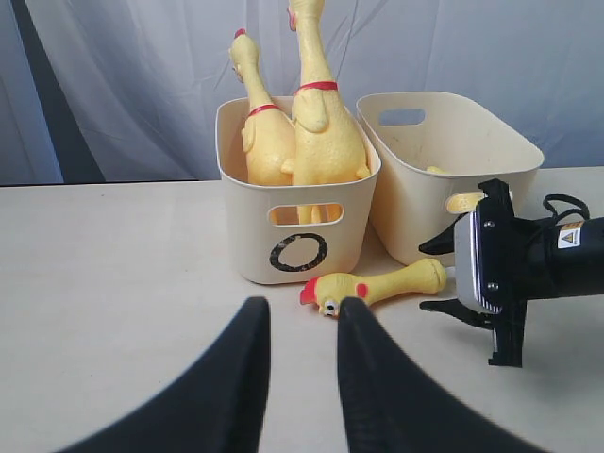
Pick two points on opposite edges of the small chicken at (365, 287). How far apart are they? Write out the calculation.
Real span: about 16.8 cm
Edge pixels: (301, 302), (444, 269)
Span in pixels = sqrt((444 - 301)^2 + (302 - 269)^2) = 147 px
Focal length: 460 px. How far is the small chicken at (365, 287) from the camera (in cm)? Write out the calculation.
Depth = focal length * real span / span in pixels = 460 * 16.8 / 147 = 52.6 cm
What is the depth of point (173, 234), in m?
0.621
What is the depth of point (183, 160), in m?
0.980
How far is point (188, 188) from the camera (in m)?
0.719
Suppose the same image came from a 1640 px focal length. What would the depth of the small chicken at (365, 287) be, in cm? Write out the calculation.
Depth = focal length * real span / span in pixels = 1640 * 16.8 / 147 = 187.4 cm
